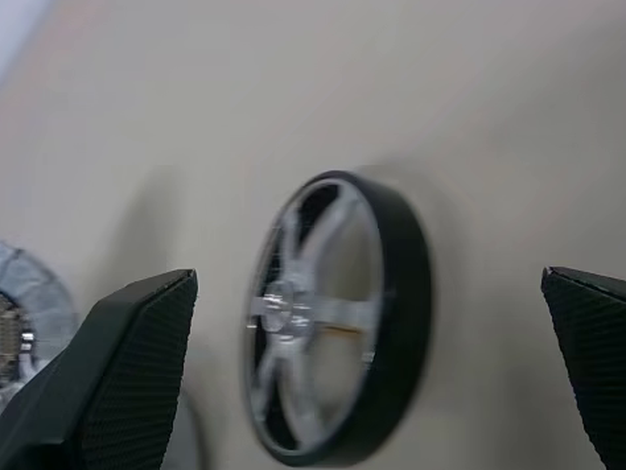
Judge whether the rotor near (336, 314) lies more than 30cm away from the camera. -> No.
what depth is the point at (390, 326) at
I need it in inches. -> 4.8in.
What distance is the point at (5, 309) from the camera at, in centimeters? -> 21.9cm.
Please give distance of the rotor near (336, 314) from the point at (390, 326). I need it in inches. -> 1.1in.
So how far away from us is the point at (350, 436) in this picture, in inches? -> 4.9in.
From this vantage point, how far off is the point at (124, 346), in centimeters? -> 6.8cm.
